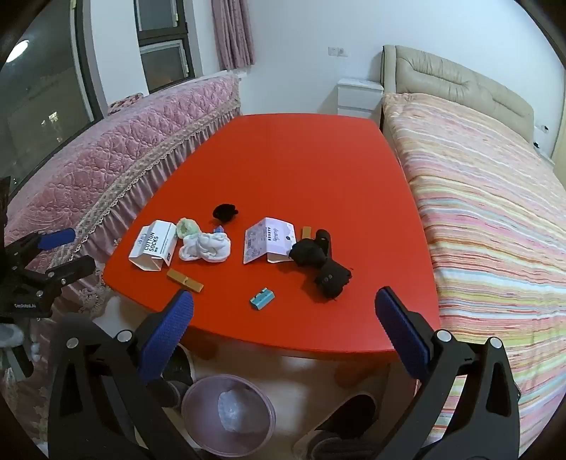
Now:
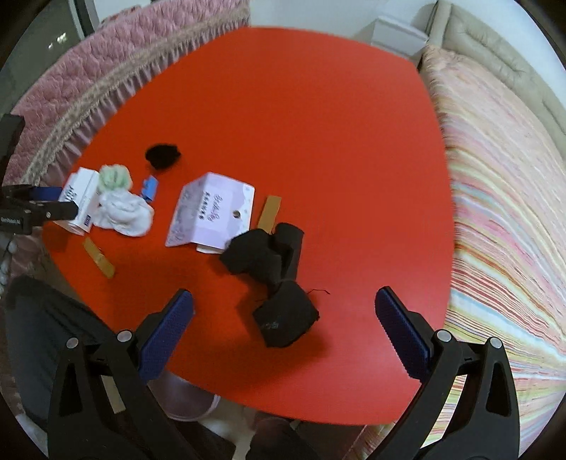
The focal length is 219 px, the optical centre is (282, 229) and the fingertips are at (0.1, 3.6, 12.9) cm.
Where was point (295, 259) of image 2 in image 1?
[329, 249]
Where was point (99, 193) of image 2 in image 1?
[176, 237]
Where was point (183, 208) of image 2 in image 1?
[251, 240]
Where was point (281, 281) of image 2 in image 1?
[326, 257]
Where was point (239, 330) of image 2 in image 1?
[305, 298]
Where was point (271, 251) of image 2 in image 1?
[316, 246]
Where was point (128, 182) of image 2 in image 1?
[199, 231]
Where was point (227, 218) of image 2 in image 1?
[283, 240]
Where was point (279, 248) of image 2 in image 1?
[320, 243]
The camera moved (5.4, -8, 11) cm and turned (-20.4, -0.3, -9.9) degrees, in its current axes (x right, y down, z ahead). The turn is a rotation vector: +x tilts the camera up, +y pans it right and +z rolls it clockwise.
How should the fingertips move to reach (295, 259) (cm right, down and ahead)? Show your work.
Match in image 1: (329, 249)
Lens distortion: small
Without the rotation = (329, 249) rotated by (20.4, 0.3, 9.9) degrees = (334, 178)
Parallax in y = 178 - 259 = -81 px
Pixels from centre = 178 - 229 = -51 px
Depth = (focal length × move down - pixels from centre × move ahead) / parallax = (219 × (-8) - (-51) × 11) / (-81) = (-1752 - (-561)) / (-81) = -1191 / (-81) = 14.7 cm
Right of the camera = (x - centre x) × depth / focal length = (295 - 282) × 14.7 / 219 = 0.9 cm
Down from the camera = (y - centre y) × depth / focal length = (259 - 229) × 14.7 / 219 = 2.0 cm
Offset = (right, down, depth) - fingertips = (0.9, 2.0, 14.7) - (0.1, 3.6, 12.9) = (0.8, -1.6, 1.8) cm
Between the fingers? no
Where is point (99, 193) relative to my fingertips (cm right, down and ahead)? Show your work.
Match in image 1: (176, 237)
Lens distortion: too large to triangulate
Depth by eye ≈ 17.5 cm
Right of the camera ≈ -20.3 cm
Down from the camera ≈ -4.0 cm
Offset = (right, down, depth) - fingertips = (-20.3, -4.0, 17.5) - (0.1, 3.6, 12.9) = (-20.4, -7.6, 4.6) cm
Between the fingers? no
